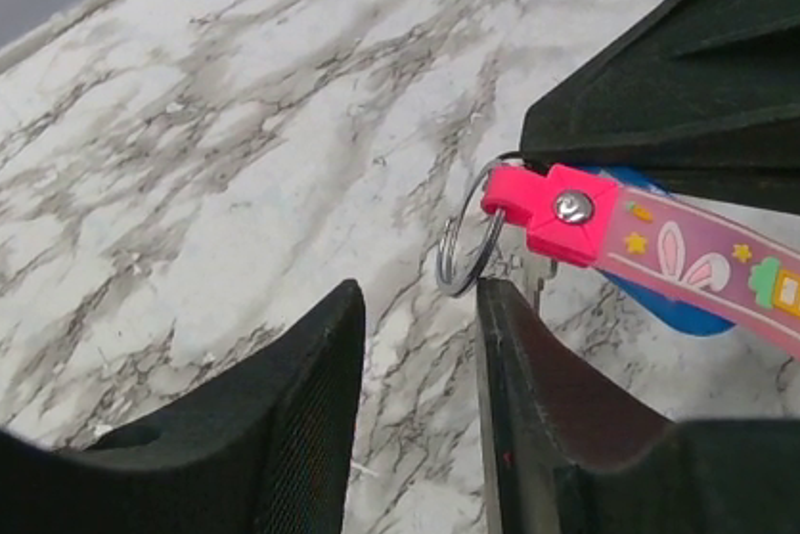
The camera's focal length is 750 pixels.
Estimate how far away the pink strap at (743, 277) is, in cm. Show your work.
True span ≈ 1.7 cm
Opposite edges: (725, 319), (763, 235)
Apparent span = √((763 − 725)² + (319 − 235)²) = 92 px
Depth = focal length × true span / apparent span = 750 × 1.7 / 92 = 13.9 cm
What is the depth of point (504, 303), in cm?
12.5
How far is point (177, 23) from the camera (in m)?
0.517
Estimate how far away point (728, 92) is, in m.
0.151
